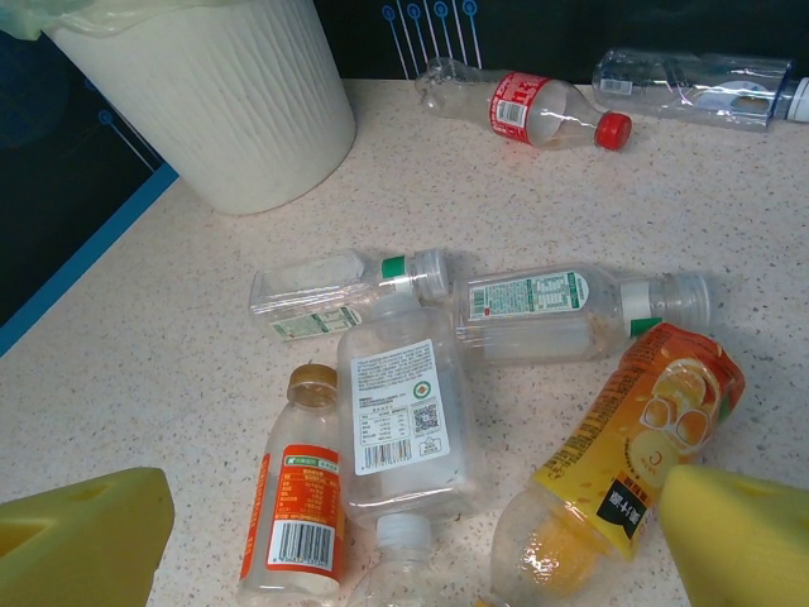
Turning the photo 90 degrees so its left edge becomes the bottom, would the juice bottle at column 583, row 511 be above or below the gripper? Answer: Above
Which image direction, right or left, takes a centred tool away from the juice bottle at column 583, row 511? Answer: Left
